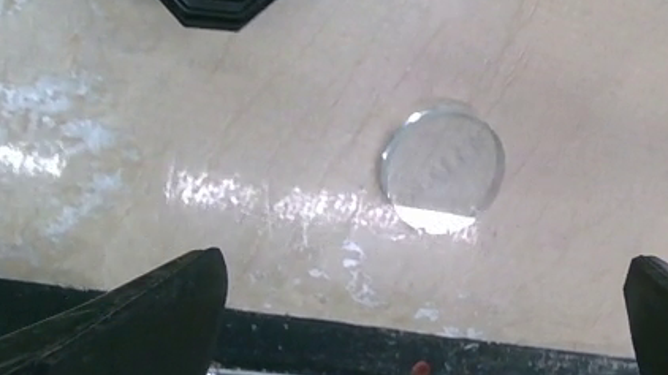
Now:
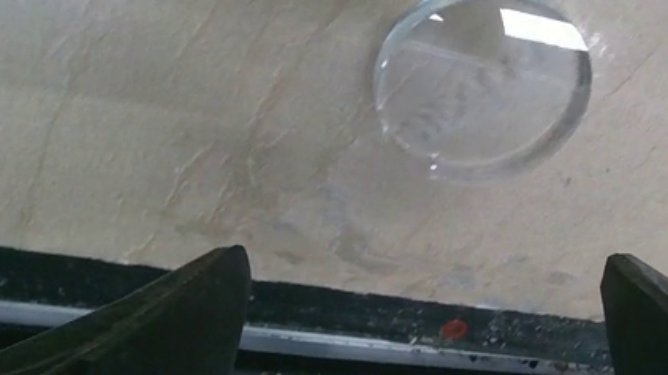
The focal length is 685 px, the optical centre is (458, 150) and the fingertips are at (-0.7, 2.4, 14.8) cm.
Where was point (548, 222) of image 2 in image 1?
[484, 264]
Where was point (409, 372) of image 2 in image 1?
out of view
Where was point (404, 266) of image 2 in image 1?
[395, 303]
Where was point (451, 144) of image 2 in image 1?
[426, 206]
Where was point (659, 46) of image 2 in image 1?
[539, 143]
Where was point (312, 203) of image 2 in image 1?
[339, 253]
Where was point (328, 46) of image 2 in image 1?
[357, 147]
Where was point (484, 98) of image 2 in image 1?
[445, 175]
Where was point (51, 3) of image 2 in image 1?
[206, 124]
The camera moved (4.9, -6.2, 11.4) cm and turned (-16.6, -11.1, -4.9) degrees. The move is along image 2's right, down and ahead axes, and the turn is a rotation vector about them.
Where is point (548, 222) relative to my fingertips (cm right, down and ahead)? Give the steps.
Same point in image 1: (484, 264)
Lens distortion: small
Corrected for the turn = (484, 264) rotated by (16.6, 11.1, 4.9) degrees = (618, 72)
Parallax in y = 72 − 222 = -150 px
Pixels from centre = 72 − 150 = -78 px
Depth = (focal length × move down − pixels from centre × move ahead) / parallax = (685 × (-6.2) − (-78) × 11.4) / (-150) = (-4247 − (-889.2)) / (-150) = -3357.8 / (-150) = 22.4 cm
Right of the camera = (x − centre x) × depth / focal length = (548 − 458) × 22.4 / 685 = 2.9 cm
Down from the camera = (y − centre y) × depth / focal length = (222 − 150) × 22.4 / 685 = 2.4 cm
Offset = (right, down, depth) − fingertips = (2.9, 2.4, 22.4) − (-0.7, 2.4, 14.8) = (3.6, 0.0, 7.6) cm
Between the fingers? no
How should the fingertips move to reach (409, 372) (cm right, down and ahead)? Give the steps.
Same point in image 1: out of view, so can't triangulate
Depth ≈ 25.4 cm
Right of the camera = (x − centre x) × depth / focal length = (409 − 458) × 25.4 / 685 = -1.8 cm
Down from the camera = (y − centre y) × depth / focal length = (372 − 150) × 25.4 / 685 = 8.2 cm
Offset = (right, down, depth) − fingertips = (-1.8, 8.2, 25.4) − (-0.7, 2.4, 14.8) = (-1.1, 5.8, 10.6) cm
Between the fingers? no
